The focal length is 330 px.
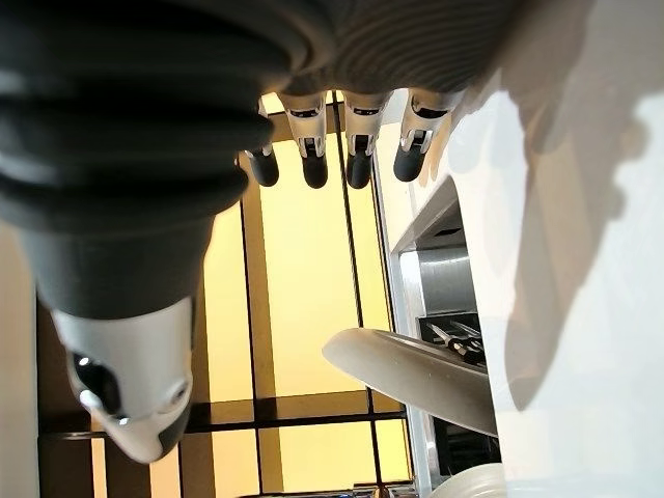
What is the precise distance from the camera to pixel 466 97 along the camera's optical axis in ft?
0.35

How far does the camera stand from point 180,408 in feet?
0.26

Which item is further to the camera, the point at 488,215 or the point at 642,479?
the point at 488,215

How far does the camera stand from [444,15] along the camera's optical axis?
70 mm

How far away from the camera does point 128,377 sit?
0.224 ft

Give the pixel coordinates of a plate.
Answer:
[415, 378]

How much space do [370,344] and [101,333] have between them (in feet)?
0.60

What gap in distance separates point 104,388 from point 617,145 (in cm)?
10.6

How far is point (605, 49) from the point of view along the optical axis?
5.5 cm

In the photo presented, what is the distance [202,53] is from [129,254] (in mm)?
34

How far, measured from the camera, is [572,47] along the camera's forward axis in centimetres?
6.2

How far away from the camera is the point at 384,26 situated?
7.2 cm

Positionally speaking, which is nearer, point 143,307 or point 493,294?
point 143,307

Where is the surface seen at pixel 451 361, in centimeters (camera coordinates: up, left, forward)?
(-6.0, -8.3, 20.2)

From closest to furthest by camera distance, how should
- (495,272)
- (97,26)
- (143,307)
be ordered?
1. (97,26)
2. (143,307)
3. (495,272)

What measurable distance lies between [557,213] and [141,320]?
0.09 m

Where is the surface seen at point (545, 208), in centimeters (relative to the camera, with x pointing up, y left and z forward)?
(1.3, -5.4, 7.8)

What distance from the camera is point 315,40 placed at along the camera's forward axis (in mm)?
61
